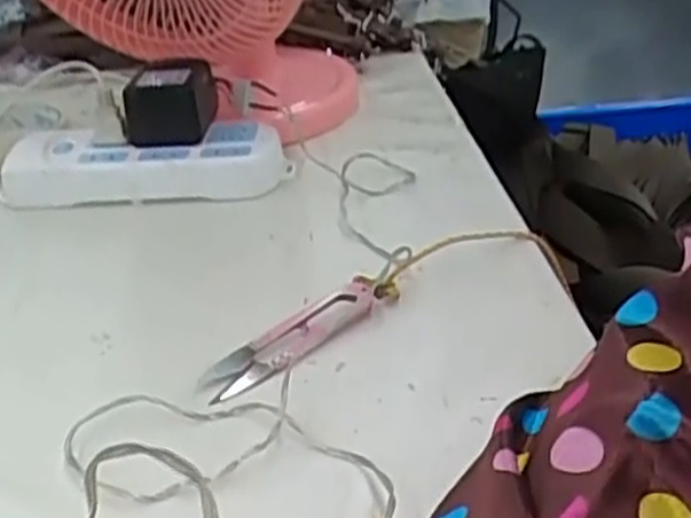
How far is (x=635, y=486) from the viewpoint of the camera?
25.4cm

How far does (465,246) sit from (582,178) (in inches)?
18.51

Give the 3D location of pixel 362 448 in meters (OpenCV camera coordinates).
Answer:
(0.008, 0.082, 0.371)

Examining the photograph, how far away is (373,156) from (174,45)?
0.17 meters

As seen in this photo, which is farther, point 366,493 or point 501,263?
point 501,263

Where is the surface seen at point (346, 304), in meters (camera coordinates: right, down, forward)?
(0.001, 0.024, 0.447)

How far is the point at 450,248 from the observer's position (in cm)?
46.9

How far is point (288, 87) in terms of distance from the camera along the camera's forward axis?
0.80 m

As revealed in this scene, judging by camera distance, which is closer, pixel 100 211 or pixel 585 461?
pixel 585 461

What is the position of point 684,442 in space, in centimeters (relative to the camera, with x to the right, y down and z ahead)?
(10.2, 5.5, 25.3)

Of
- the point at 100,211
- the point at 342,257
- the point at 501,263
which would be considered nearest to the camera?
the point at 501,263

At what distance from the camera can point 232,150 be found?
0.59m

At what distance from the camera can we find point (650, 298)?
1.006 ft

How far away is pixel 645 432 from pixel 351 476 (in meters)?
0.14

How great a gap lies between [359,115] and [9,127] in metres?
0.30

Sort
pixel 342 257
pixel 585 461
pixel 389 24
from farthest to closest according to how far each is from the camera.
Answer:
pixel 389 24 → pixel 342 257 → pixel 585 461

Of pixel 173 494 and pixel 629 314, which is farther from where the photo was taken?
pixel 173 494

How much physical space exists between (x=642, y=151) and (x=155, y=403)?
0.78m

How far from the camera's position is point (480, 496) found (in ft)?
0.89

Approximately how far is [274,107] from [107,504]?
14.16 inches

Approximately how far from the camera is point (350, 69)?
0.78 metres

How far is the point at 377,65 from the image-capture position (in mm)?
793

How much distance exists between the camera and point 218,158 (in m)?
0.58
